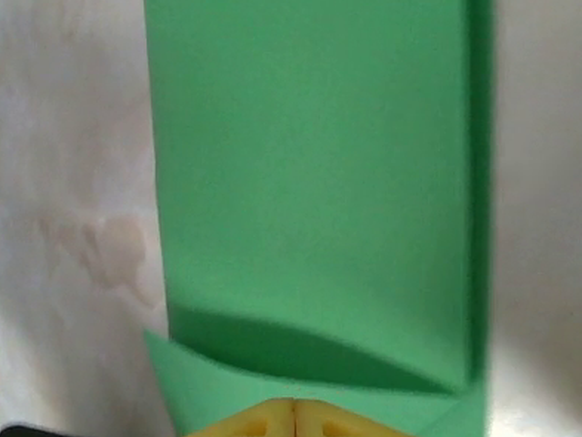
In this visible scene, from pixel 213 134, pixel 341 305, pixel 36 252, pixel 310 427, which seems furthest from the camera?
pixel 36 252

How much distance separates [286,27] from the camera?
0.426 feet

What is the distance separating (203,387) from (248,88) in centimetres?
8.3

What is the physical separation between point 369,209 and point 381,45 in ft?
0.108

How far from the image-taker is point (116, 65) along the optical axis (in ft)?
0.592

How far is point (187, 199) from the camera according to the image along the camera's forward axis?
0.163 m

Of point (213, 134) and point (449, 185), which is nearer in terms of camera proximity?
point (449, 185)

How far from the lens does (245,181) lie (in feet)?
0.476

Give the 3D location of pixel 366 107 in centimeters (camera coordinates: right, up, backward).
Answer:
(1.5, 2.3, -11.8)

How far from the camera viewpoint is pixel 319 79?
0.125m

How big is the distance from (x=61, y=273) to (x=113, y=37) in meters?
0.094

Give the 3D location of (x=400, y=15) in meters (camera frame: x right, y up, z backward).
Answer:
(0.021, 0.039, -0.110)

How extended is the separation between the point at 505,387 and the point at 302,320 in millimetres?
49

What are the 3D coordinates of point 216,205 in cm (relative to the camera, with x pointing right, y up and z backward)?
(-2.0, 0.4, -15.4)

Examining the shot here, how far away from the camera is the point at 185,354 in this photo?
167 mm

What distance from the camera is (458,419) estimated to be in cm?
11.2

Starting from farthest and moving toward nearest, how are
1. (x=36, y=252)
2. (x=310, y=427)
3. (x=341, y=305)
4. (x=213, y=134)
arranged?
(x=36, y=252)
(x=213, y=134)
(x=341, y=305)
(x=310, y=427)

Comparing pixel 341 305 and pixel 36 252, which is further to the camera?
pixel 36 252

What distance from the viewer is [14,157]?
9.52 inches

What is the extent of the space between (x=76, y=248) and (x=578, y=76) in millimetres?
176

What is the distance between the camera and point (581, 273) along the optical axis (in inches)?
3.69

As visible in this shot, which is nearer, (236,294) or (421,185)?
(421,185)

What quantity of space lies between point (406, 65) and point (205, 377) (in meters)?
0.100
